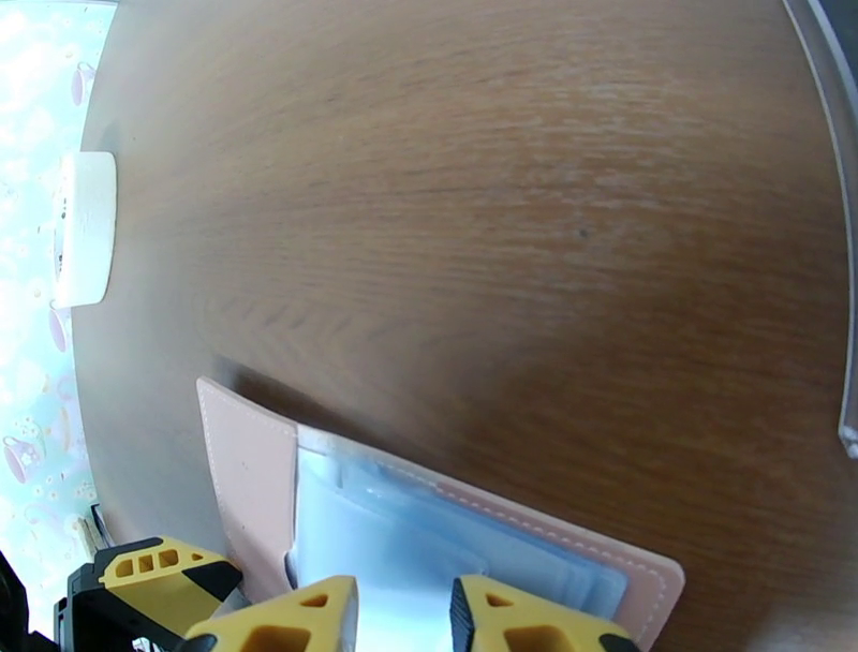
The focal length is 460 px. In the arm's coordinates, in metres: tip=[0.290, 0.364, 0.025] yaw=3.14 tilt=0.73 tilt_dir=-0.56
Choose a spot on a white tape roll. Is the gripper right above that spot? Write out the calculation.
White tape roll: pixel (85, 211)
Spot straight below the gripper: (451, 565)
Error right in the image ≈ -0.250 m
Error up in the image ≈ 0.127 m
Image right, in the arm's axes = (cos(yaw), sin(yaw)) = (cos(3.14), sin(3.14)) = (-1.000, 0.002)
Image up, in the arm's axes = (-sin(yaw), cos(yaw)) = (-0.002, -1.000)
Move = error right · image right + error up · image up = -0.250 · (-1.000, 0.002) + 0.127 · (-0.002, -1.000) = (0.250, -0.128) m
New position = tip + move = (0.290, 0.364) + (0.250, -0.128) = (0.540, 0.236) m
Distance to move = √(0.250² + (-0.128)²) = 0.281 m
Lined up (within 0.02 m)? 0.281 ≥ 0.02, so no
